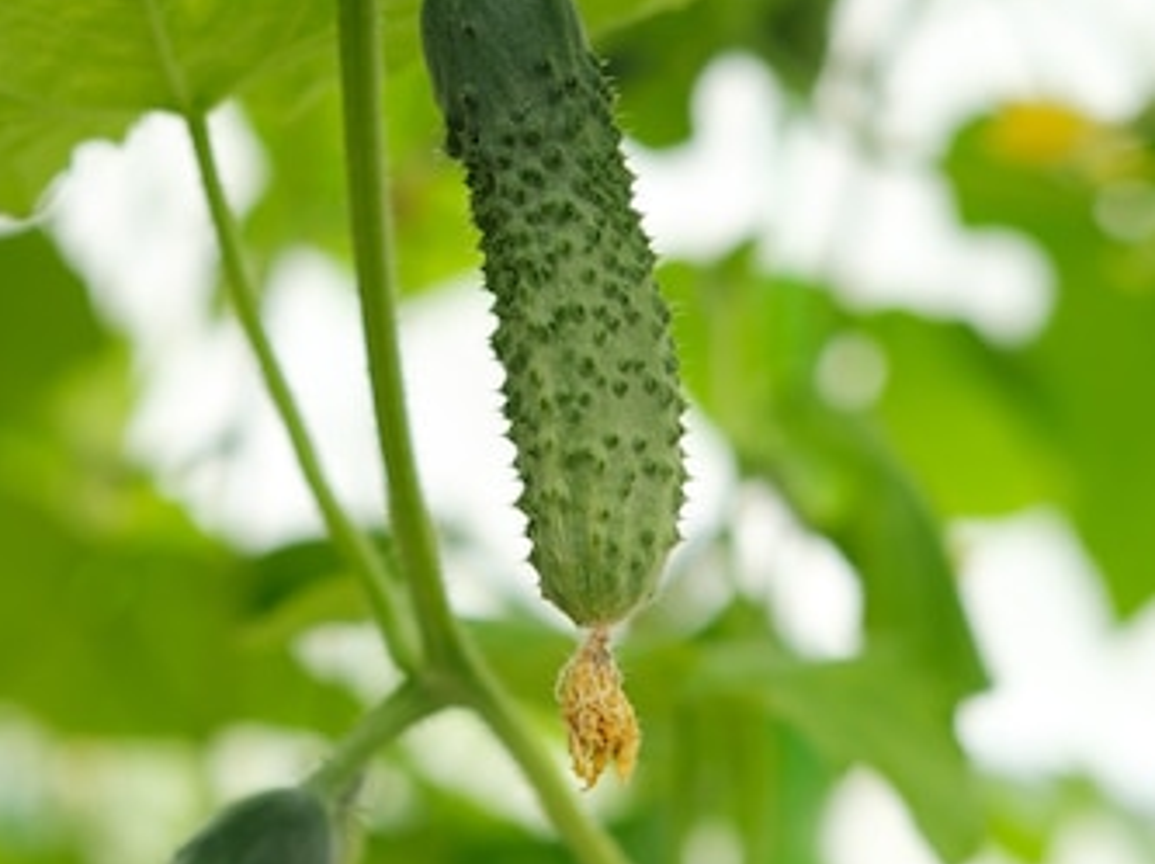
Prompt: hey which is further back, the green vine stem at (293, 411) or the small green cucumber at (563, 275)
Response: That would be the green vine stem.

Prompt: how long is the green vine stem at (293, 411) actually, not in the image
Response: I'd put the green vine stem at (293, 411) at 8.3 centimeters.

